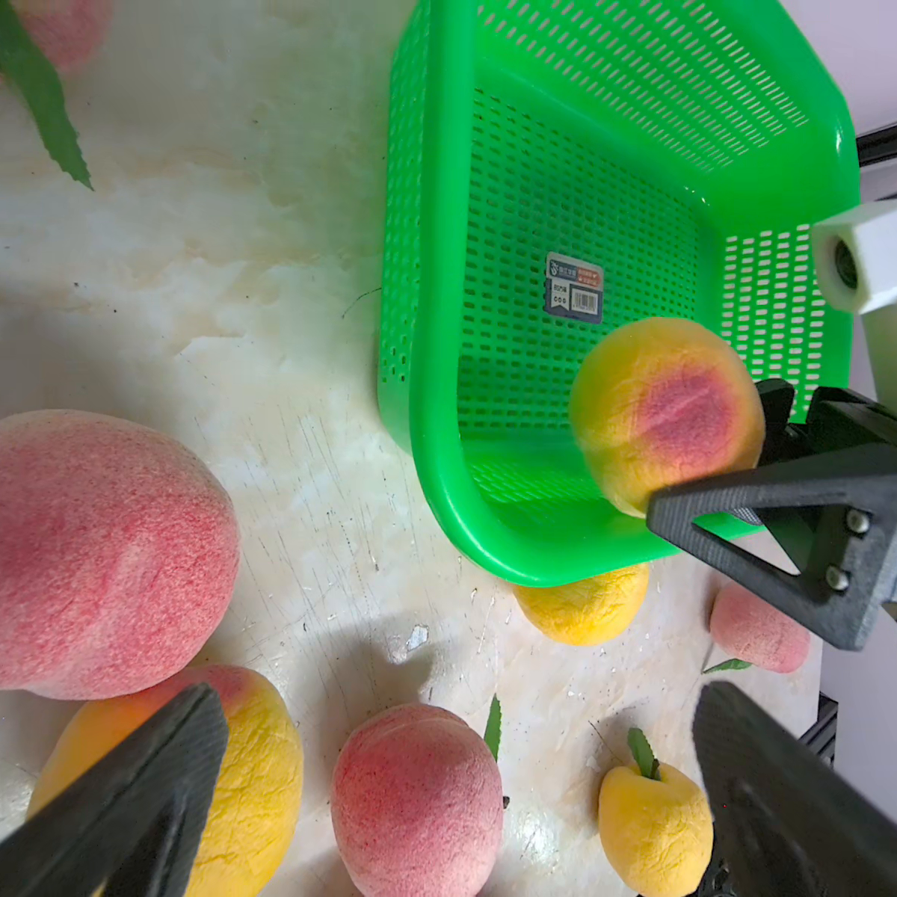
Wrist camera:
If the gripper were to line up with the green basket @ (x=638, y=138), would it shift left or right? Right
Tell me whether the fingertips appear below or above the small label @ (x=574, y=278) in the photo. Below
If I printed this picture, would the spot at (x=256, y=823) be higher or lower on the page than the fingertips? Lower
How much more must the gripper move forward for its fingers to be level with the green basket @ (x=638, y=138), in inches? 12.3in
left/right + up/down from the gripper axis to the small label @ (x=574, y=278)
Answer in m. Right 0.076m, then up 0.028m
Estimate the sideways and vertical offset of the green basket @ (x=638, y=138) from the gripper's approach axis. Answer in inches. Right 4.8in, then up 4.0in
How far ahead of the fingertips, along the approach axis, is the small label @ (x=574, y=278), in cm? 25.4cm
